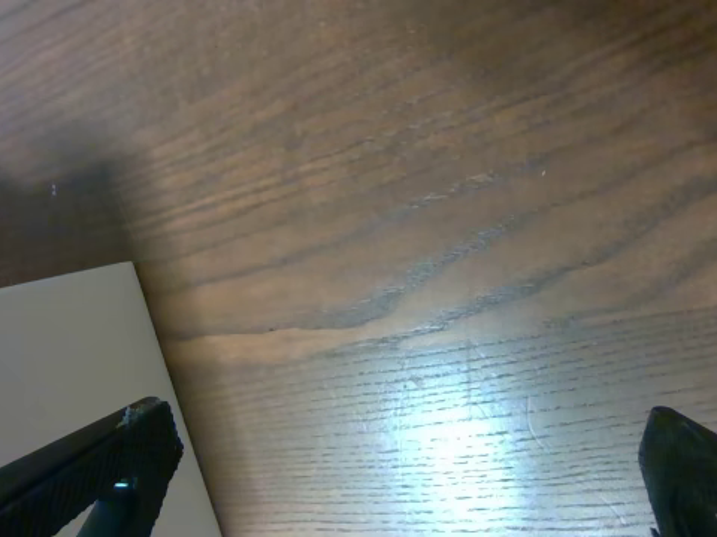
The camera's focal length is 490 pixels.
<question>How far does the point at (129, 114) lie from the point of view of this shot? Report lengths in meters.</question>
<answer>0.255 meters</answer>
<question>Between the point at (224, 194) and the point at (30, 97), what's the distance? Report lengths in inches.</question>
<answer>5.3 inches</answer>
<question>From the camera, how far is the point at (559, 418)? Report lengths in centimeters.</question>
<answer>19.4 centimeters</answer>
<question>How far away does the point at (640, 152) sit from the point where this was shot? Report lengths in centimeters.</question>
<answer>16.5 centimeters</answer>
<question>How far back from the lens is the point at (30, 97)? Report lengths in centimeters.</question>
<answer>28.0 centimeters</answer>
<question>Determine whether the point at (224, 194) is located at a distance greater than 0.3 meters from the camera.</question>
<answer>no</answer>
